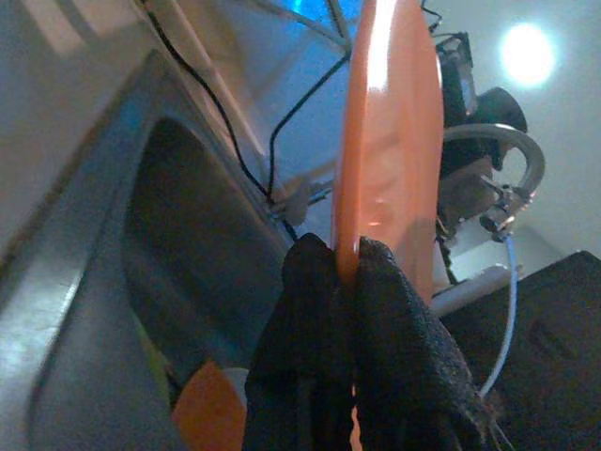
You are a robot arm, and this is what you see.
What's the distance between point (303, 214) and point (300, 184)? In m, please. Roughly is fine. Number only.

0.05

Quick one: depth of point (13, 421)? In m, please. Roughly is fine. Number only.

0.09

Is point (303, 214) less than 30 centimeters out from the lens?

no

